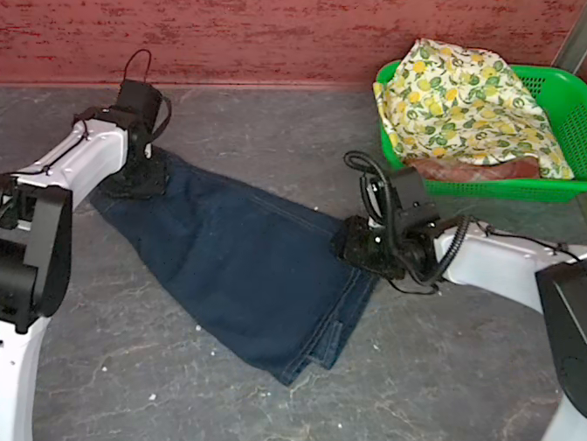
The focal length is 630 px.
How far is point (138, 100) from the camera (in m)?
0.875
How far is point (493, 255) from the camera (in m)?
0.628
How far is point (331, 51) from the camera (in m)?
1.199
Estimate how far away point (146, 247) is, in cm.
97.6
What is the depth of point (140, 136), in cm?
81.9
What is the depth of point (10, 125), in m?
1.179
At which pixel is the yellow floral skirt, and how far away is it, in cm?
(448, 104), 114.8 cm
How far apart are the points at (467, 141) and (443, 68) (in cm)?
14.2
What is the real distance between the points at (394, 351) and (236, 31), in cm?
60.7
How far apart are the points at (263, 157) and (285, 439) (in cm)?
48.5
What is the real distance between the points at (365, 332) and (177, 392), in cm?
28.5
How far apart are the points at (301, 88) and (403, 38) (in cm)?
21.7
